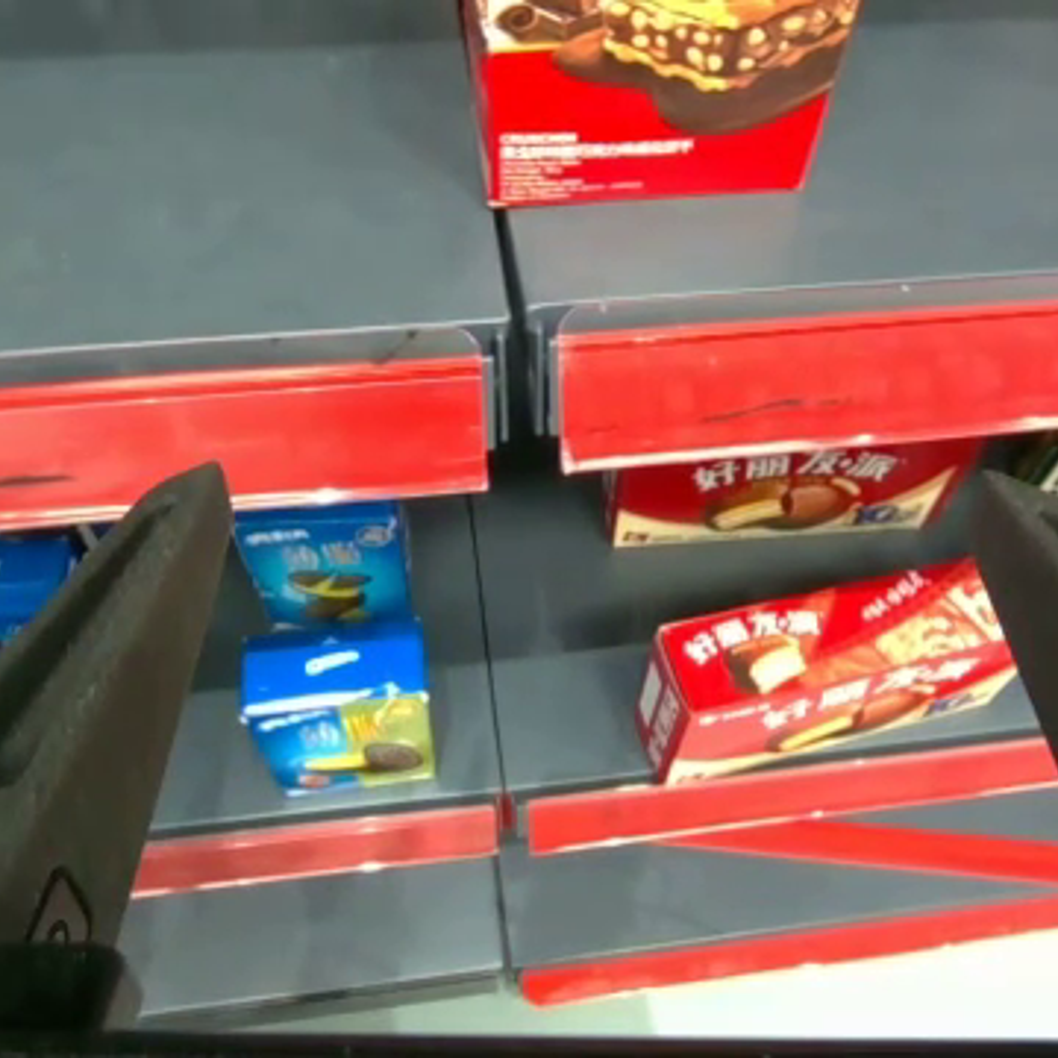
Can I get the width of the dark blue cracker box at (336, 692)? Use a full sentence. To grasp the dark blue cracker box at (336, 692), the gripper must open about 10.0 centimetres.
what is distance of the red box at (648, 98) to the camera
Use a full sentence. The red box at (648, 98) appears at a camera distance of 26.5 centimetres.
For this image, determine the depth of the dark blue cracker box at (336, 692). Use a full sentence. Measured from the camera, the dark blue cracker box at (336, 692) is 53.0 centimetres away.
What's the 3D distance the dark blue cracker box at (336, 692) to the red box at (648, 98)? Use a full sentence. Measured in 3D, the distance from the dark blue cracker box at (336, 692) to the red box at (648, 98) is 36.7 centimetres.
